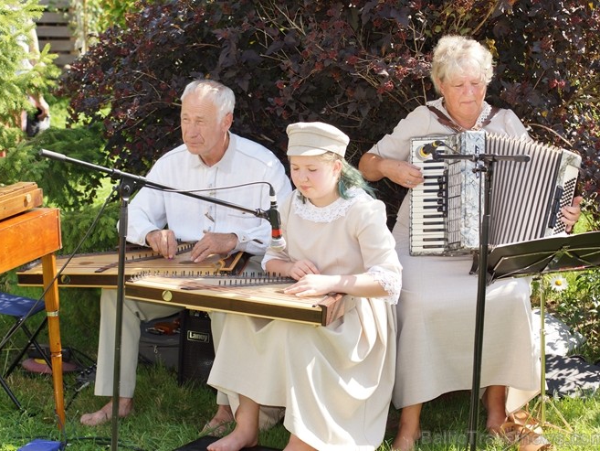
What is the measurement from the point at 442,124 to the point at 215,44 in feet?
5.29

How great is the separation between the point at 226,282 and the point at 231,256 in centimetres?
59

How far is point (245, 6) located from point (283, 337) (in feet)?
7.52

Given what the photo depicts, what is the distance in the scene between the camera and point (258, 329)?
4.10 meters

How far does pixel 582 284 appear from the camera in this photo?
5624 mm

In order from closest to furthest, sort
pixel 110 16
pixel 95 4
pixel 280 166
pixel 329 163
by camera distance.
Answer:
pixel 329 163, pixel 280 166, pixel 110 16, pixel 95 4

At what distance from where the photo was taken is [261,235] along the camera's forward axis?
480 cm

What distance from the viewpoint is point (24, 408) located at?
479 cm

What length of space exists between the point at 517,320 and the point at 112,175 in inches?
78.9

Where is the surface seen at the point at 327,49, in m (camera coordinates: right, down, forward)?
(0.14, -0.92, 4.93)

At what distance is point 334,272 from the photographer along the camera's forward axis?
4.21 m

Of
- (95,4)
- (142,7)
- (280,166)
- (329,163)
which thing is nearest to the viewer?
(329,163)

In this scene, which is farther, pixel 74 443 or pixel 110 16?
pixel 110 16

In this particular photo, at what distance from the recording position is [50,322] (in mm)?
4407

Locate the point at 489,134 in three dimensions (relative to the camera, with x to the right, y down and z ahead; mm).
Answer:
(885, -426, 4403)

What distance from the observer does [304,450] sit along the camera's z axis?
395 centimetres

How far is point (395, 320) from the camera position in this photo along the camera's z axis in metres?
4.37

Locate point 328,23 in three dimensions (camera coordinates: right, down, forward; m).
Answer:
(0.15, -1.08, 5.06)

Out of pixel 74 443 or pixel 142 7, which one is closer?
pixel 74 443

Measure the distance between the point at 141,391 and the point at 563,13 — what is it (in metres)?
3.01

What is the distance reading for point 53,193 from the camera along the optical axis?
5.82 metres

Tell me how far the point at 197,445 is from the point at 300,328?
0.76m

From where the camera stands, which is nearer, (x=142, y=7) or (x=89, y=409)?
(x=89, y=409)
